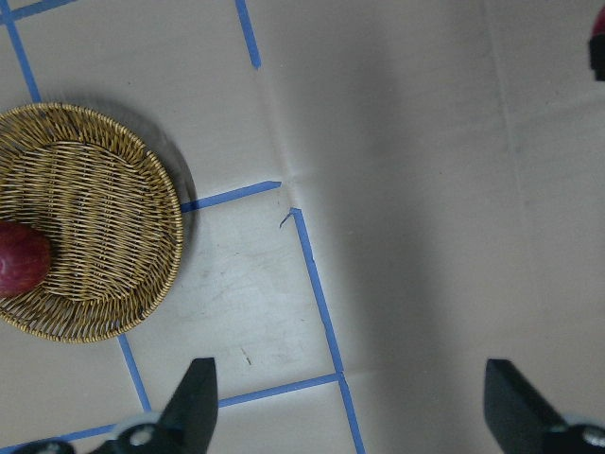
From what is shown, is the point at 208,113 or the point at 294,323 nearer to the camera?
the point at 208,113

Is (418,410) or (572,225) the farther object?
(418,410)

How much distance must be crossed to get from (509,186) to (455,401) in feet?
0.872

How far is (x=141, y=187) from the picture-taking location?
48.0cm

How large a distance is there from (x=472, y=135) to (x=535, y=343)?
259 millimetres

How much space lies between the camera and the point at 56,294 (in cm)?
50.5

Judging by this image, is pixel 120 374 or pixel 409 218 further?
pixel 120 374

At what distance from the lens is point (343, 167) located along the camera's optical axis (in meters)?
0.477

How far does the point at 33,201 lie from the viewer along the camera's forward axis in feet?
1.591

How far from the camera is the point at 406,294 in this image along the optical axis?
508 millimetres

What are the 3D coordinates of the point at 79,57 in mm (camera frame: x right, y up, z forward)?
(-239, 176, 454)

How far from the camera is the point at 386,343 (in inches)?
20.53

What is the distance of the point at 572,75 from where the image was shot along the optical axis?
0.453 metres

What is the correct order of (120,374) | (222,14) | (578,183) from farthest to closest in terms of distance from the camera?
(120,374) > (578,183) > (222,14)

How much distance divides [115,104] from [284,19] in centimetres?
19.7

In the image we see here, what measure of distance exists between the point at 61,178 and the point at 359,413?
439 mm

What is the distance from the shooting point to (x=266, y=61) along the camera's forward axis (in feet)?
1.486

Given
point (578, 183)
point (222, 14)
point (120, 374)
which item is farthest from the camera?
point (120, 374)

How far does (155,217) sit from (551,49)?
0.450 metres

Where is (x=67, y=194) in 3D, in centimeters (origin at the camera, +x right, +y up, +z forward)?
(-26.6, 3.6, 48.1)

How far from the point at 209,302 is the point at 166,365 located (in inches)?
3.88

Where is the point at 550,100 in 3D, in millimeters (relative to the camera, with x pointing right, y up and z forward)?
(250, 132, 459)

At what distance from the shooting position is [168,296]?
512 millimetres
